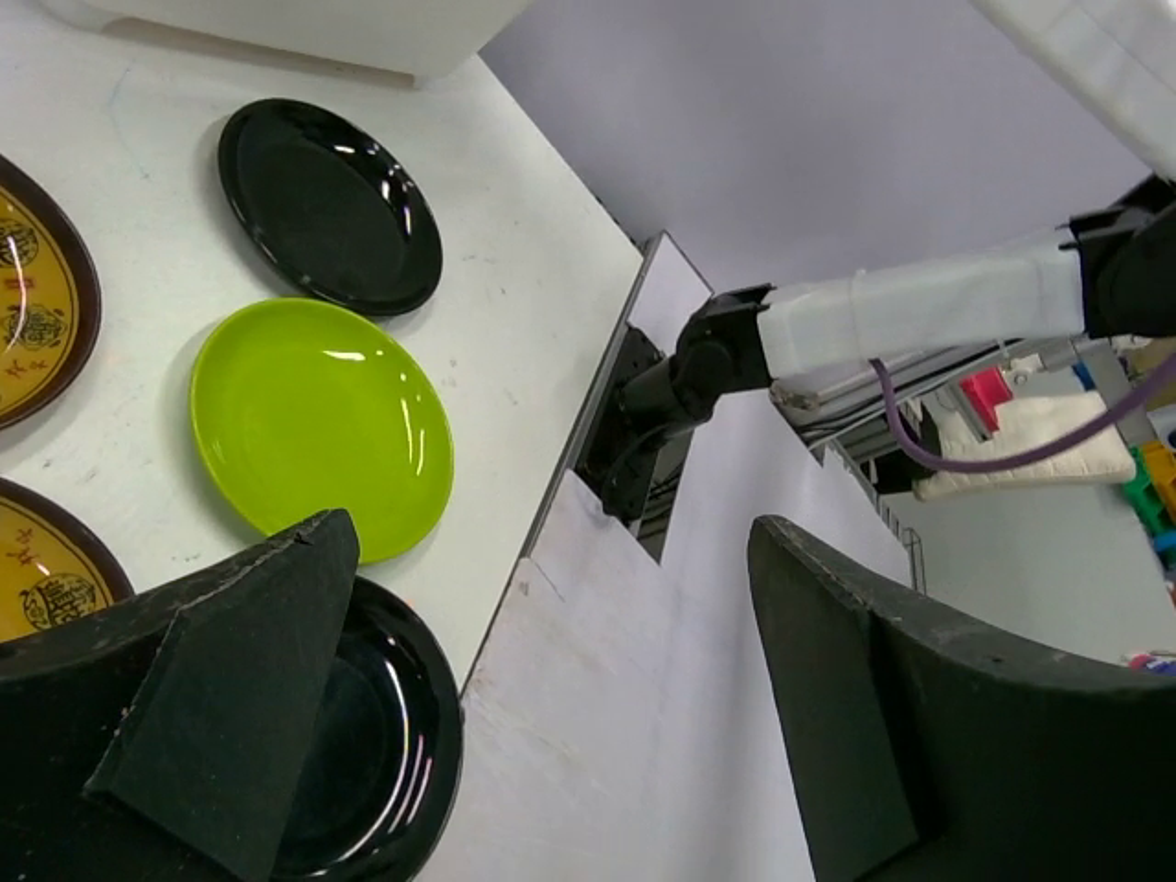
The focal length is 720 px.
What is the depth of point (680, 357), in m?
0.548
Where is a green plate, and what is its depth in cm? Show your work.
Pixel: (316, 414)
Opposite edges: (192, 388), (453, 464)
Size in pixels = sqrt((453 - 192)^2 + (464 - 388)^2) = 272 px
Physical size ≈ 14.8 cm
Depth = focal length * physical size / size in pixels = 720 * 14.8 / 272 = 39.2 cm
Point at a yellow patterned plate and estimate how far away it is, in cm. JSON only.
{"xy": [59, 574], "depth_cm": 27.3}
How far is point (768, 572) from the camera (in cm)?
13.3
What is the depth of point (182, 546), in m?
0.317
